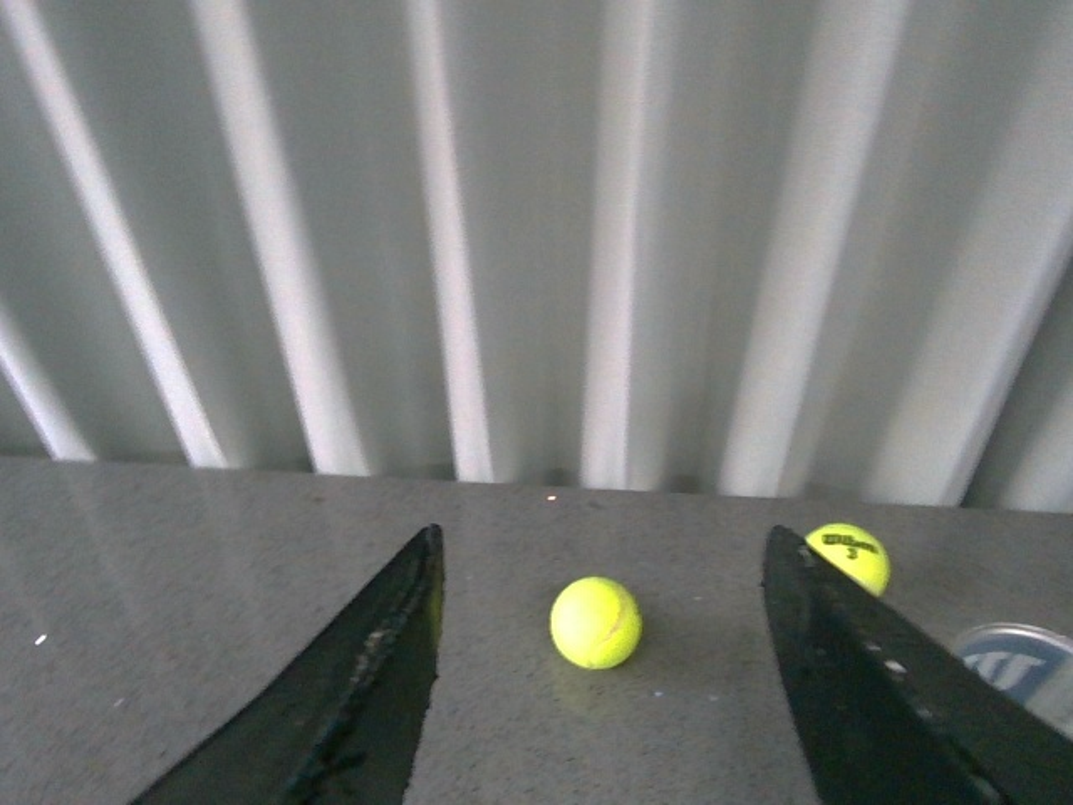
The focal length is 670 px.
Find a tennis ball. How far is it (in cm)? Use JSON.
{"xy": [594, 612], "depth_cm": 48.3}
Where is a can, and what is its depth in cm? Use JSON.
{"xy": [1026, 661], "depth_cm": 29.7}
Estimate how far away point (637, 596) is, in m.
0.57
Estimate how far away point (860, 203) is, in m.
0.51
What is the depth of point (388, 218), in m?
0.56
